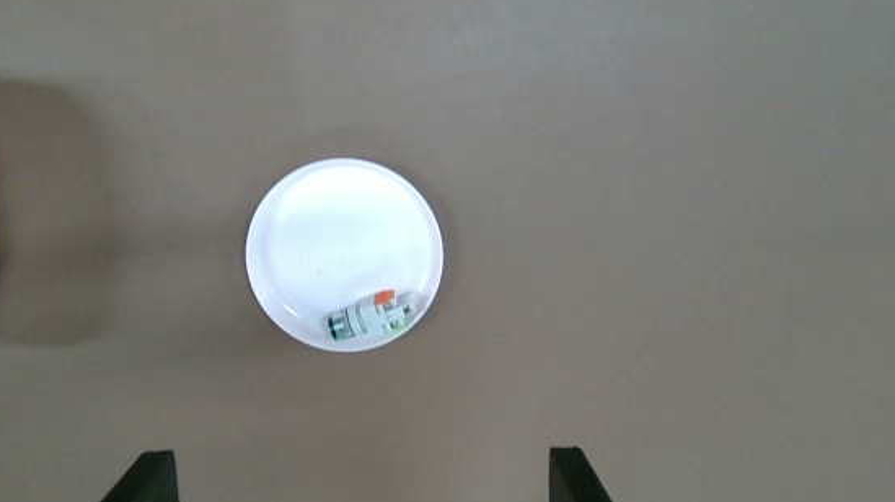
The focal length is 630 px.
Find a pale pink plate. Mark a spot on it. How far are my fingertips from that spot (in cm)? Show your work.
Where the fingertips would meet: pixel (363, 458), depth: about 16.4 cm
Pale pink plate: pixel (338, 228), depth: about 59.9 cm
Forward = object depth - fingertip depth = 59.9 - 16.4 = 43.5 cm
Right of the fingertips: about -5.2 cm
Down from the fingertips: about -6.0 cm
Total distance = sqrt(forward^2 + right^2 + down^2) = sqrt(43.5^2 + (-5.2)^2 + (-6.0)^2) = 44.2 cm
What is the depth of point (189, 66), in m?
0.58
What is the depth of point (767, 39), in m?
0.57
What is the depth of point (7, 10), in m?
0.57
